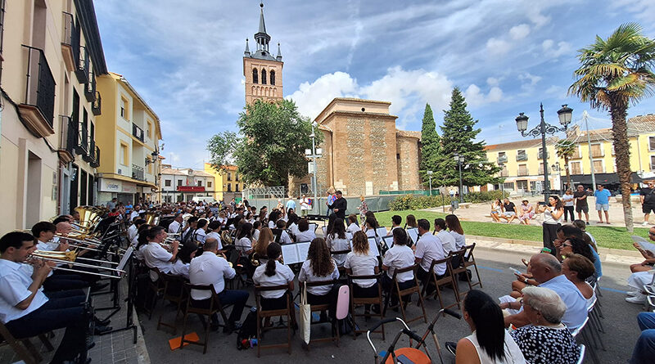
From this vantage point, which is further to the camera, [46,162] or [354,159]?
[354,159]

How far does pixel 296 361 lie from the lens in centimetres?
313

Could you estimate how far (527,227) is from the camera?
1140 cm

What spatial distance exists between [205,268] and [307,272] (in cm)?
139

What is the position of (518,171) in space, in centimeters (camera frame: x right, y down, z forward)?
(3340, -186, 4678)

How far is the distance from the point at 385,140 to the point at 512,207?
22.6 m

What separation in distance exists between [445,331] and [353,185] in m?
29.6

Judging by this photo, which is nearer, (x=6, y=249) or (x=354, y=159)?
(x=6, y=249)

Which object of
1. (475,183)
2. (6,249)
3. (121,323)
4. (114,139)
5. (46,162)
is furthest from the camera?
(475,183)

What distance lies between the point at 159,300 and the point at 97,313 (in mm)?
1002

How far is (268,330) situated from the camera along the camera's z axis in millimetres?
3684

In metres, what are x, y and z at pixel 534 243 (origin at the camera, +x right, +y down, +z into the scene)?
(6.86, 2.04, 8.89)

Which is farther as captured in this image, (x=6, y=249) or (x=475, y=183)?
(x=475, y=183)

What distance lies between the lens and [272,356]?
10.7 feet

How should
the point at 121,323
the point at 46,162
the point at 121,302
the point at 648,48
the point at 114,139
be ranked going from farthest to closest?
1. the point at 114,139
2. the point at 648,48
3. the point at 46,162
4. the point at 121,302
5. the point at 121,323

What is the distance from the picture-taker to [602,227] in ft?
34.8

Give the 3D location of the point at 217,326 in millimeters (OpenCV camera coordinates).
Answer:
(-1614, 2125, 3926)

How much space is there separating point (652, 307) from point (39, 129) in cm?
1141

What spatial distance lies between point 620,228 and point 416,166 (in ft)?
93.6

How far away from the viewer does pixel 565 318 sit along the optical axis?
8.42ft

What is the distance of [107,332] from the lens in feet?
12.2

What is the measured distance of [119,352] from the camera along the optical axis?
3266mm

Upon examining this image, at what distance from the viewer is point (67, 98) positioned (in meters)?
8.84
